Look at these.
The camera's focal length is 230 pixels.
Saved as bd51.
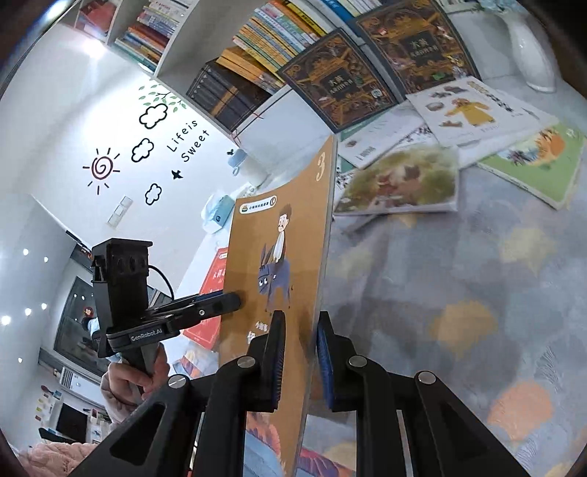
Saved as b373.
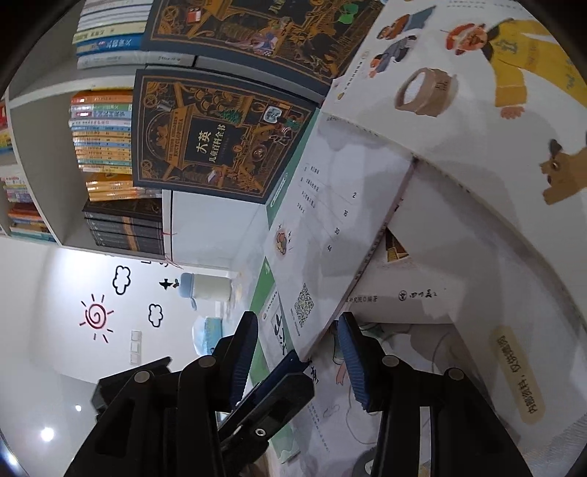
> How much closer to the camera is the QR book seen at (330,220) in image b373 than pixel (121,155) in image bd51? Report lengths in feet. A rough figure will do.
4 ft
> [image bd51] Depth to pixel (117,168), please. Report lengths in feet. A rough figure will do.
~4 ft
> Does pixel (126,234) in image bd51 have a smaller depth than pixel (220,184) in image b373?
No
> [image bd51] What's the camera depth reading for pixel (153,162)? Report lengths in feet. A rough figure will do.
~5 ft
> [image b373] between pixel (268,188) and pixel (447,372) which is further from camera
Pixel (268,188)
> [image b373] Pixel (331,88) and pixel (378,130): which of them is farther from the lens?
Pixel (331,88)
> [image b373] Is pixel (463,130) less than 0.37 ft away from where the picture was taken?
Yes
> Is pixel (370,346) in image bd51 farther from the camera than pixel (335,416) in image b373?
Yes
